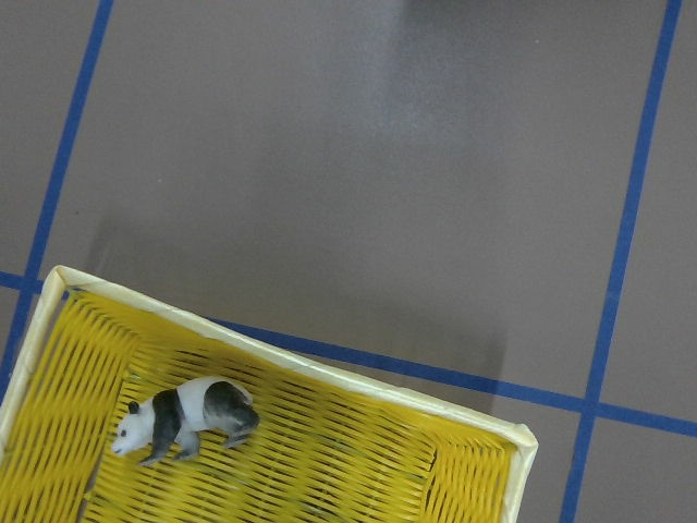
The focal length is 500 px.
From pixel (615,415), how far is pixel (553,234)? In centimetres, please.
13.2 centimetres

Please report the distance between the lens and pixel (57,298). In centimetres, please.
28.3 centimetres

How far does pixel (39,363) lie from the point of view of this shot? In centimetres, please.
28.2 centimetres

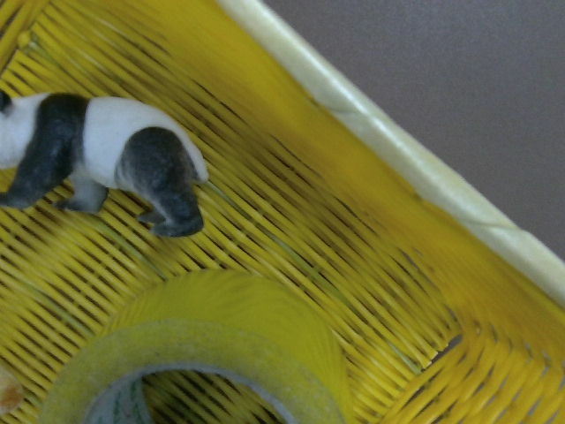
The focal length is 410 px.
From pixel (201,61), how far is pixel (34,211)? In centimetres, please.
9.8 centimetres

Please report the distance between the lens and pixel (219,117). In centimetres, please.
16.6 centimetres

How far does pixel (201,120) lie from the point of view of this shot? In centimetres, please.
16.7 centimetres

